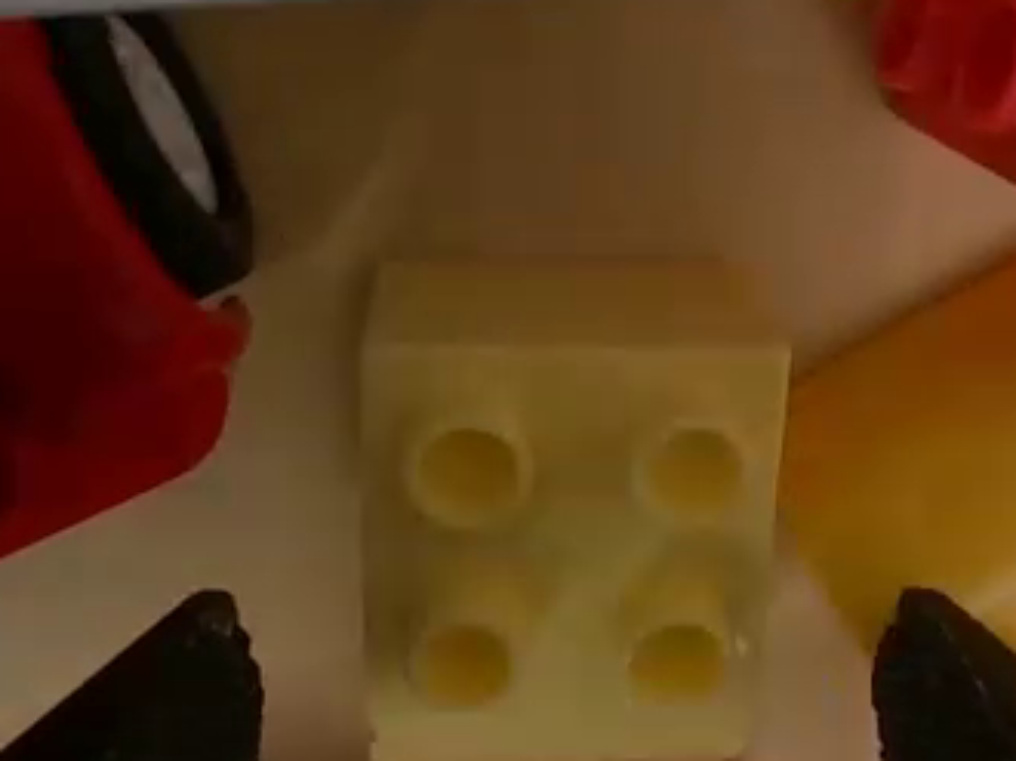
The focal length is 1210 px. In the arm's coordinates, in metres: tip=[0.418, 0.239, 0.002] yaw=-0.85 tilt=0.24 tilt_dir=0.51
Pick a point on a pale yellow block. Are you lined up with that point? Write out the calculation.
Pale yellow block: pixel (571, 522)
Going straight down, the gripper lands at: (559, 659)
Offset right in the image ≈ 0.001 m
Offset up in the image ≈ 0.012 m
Image right, in the arm's axes = (cos(yaw), sin(yaw)) = (cos(-0.85), sin(-0.85)) = (0.660, -0.751)
Image up, in the arm's axes = (-sin(yaw), cos(yaw)) = (0.751, 0.660)
Move = offset right · image right + offset up · image up = 0.001 · (0.660, -0.751) + 0.012 · (0.751, 0.660) = (0.010, 0.007) m
New position = tip + move = (0.418, 0.239) + (0.010, 0.007) = (0.428, 0.246) m
Distance to move = √(0.010² + 0.007²) = 0.012 m
Lined up (within 0.02 m)? 0.012 < 0.02, so yes
